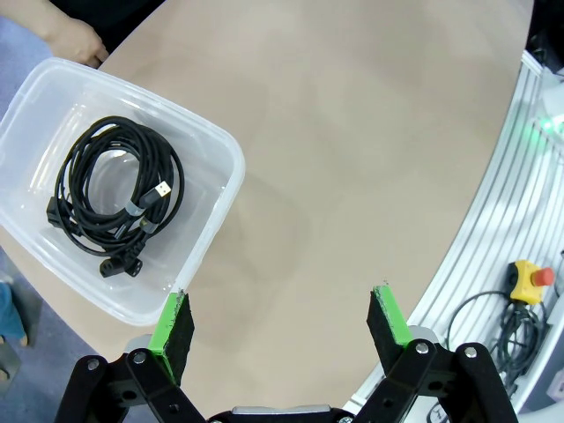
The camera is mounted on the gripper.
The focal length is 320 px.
Camera-wise, the surface at (31, 295) or the surface at (31, 169), which is closer?
Answer: The surface at (31, 169), I think.
Camera-wise, the surface at (463, 300) or the surface at (310, 386), which is closer?
Answer: The surface at (310, 386), I think.
Camera-wise, the surface at (461, 47) or the surface at (95, 339), which is closer?
Answer: The surface at (95, 339), I think.
Checking: how far is the surface at (368, 248) from my camera right now in inches?
Answer: Roughly 15.9 inches.
need distance the surface at (31, 295) to the surface at (461, 47)
Report lengths in inches.
Answer: Somewhere around 72.2 inches.
How distant is the surface at (463, 300) from the surface at (95, 339) in inches?
Answer: approx 25.2 inches
